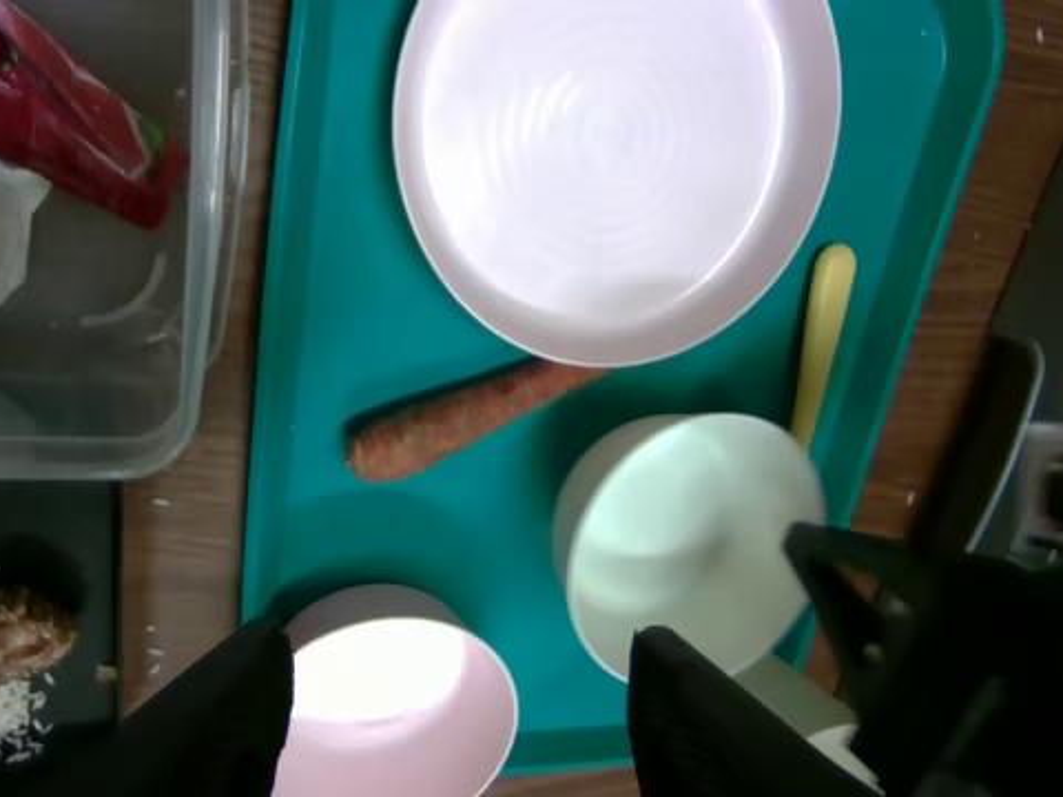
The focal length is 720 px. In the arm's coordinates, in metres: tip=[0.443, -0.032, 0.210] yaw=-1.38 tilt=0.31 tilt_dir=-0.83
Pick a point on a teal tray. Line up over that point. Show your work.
Teal tray: pixel (368, 339)
Where the gripper would land: (323, 333)
Error right in the image ~ 0.019 m
Error up in the image ~ -0.004 m
Image right, in the arm's axes = (cos(yaw), sin(yaw)) = (cos(-1.38), sin(-1.38)) = (0.190, -0.982)
Image up, in the arm's axes = (-sin(yaw), cos(yaw)) = (0.982, 0.190)
Move = error right * image right + error up * image up = 0.019 * (0.190, -0.982) + (-0.004) * (0.982, 0.190) = (0.000, -0.019) m
Target = tip + move = (0.443, -0.032) + (0.000, -0.019) = (0.443, -0.051) m
Length of the move = sqrt(0.000**2 + (-0.019)**2) = 0.019 m
Already lined up (within 0.02 m)? 0.019 < 0.02, so yes
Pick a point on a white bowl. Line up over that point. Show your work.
White bowl: pixel (689, 490)
Where the gripper would land: (323, 333)
Error right in the image ~ 0.155 m
Error up in the image ~ -0.072 m
Image right, in the arm's axes = (cos(yaw), sin(yaw)) = (cos(-1.38), sin(-1.38)) = (0.190, -0.982)
Image up, in the arm's axes = (-sin(yaw), cos(yaw)) = (0.982, 0.190)
Move = error right * image right + error up * image up = 0.155 * (0.190, -0.982) + (-0.072) * (0.982, 0.190) = (-0.041, -0.166) m
Target = tip + move = (0.443, -0.032) + (-0.041, -0.166) = (0.402, -0.198) m
Length of the move = sqrt((-0.041)**2 + (-0.166)**2) = 0.171 m
Already lined up (within 0.02 m)? 0.171 >= 0.02, so no
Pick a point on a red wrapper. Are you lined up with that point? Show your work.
Red wrapper: pixel (58, 125)
Where the gripper would land: (323, 333)
Error right in the image ~ -0.081 m
Error up in the image ~ 0.077 m
Image right, in the arm's axes = (cos(yaw), sin(yaw)) = (cos(-1.38), sin(-1.38)) = (0.190, -0.982)
Image up, in the arm's axes = (-sin(yaw), cos(yaw)) = (0.982, 0.190)
Move = error right * image right + error up * image up = -0.081 * (0.190, -0.982) + 0.077 * (0.982, 0.190) = (0.060, 0.094) m
Target = tip + move = (0.443, -0.032) + (0.060, 0.094) = (0.503, 0.062) m
Length of the move = sqrt(0.060**2 + 0.094**2) = 0.112 m
Lined up (within 0.02 m)? 0.112 >= 0.02, so no
